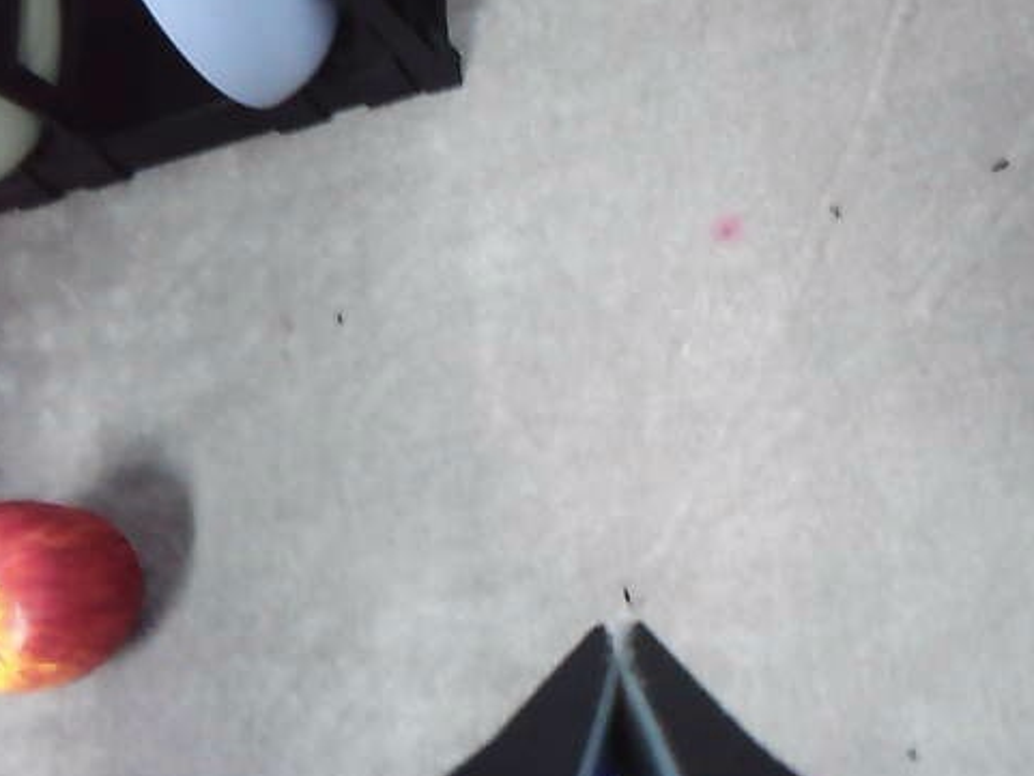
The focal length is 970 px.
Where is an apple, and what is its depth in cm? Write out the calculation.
Location: (26, 596)
Edge pixels: (32, 501), (32, 691)
Span in pixels = 691 − 501 = 190 px
Actual span ≈ 6.9 cm
Depth = focal length × actual span ÷ span in pixels = 970 × 6.9 ÷ 190 = 35.2 cm
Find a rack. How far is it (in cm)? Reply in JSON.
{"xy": [372, 59], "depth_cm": 37.1}
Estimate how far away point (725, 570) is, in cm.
32.3
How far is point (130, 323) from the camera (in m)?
0.425
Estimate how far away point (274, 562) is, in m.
0.381
